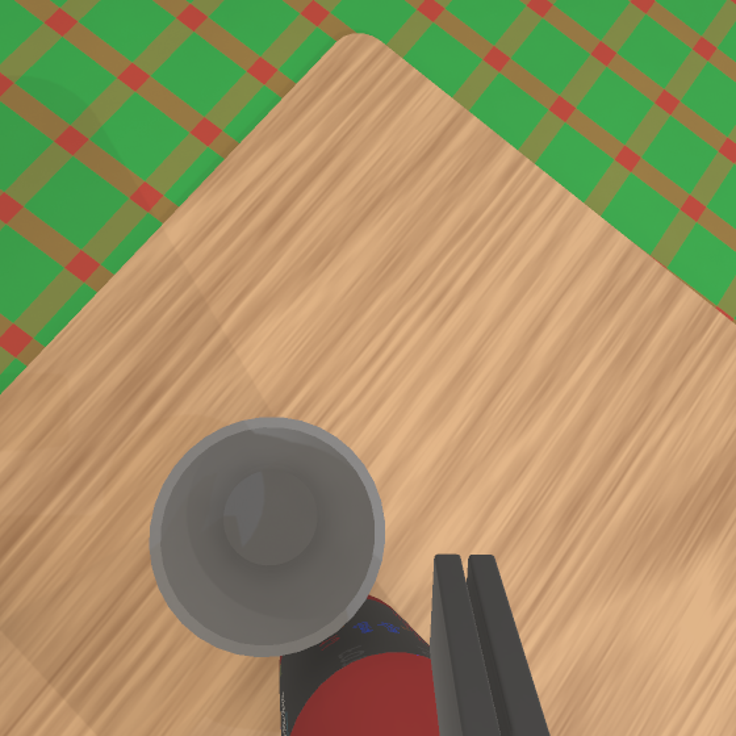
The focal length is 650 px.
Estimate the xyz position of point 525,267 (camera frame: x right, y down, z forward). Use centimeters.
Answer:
(7.7, -5.0, 32.2)

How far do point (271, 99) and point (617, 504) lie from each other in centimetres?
25.6

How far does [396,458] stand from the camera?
0.296 meters

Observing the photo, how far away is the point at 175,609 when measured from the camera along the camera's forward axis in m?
0.177

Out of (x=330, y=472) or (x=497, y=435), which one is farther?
(x=497, y=435)

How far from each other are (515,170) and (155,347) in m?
0.196

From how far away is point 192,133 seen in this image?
1.024ft

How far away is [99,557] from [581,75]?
33.5 cm

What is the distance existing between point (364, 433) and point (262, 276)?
8.6cm

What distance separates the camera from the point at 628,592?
11.84 inches

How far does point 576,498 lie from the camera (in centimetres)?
30.5

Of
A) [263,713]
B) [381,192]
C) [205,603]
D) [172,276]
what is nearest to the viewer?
[205,603]

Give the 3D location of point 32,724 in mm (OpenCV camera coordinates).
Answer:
(-132, 140, 257)

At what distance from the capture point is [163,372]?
0.288 m

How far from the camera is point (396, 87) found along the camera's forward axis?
0.329 m

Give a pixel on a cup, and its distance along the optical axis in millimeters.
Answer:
[267, 536], 278 millimeters

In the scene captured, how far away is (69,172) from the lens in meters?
0.300

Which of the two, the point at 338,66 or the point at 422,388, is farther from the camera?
the point at 338,66
